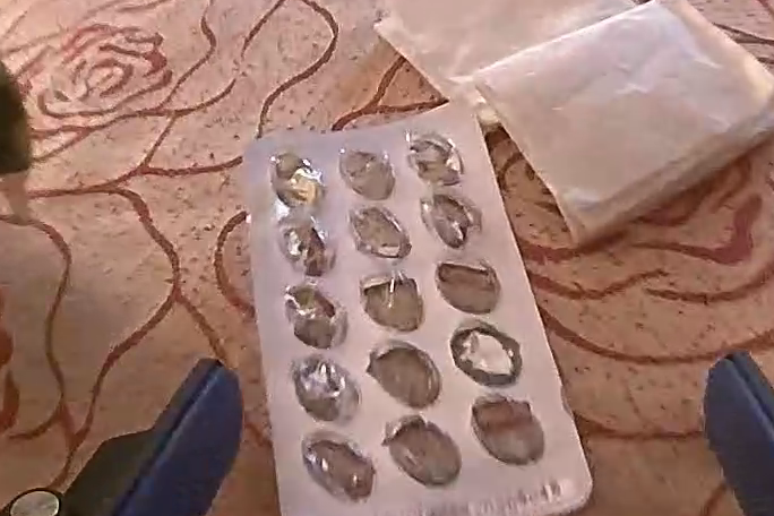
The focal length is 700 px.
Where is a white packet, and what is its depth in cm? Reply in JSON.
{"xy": [533, 473], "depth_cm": 11.7}
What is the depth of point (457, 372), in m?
0.130
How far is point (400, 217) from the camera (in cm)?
15.0
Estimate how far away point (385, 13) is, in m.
0.192
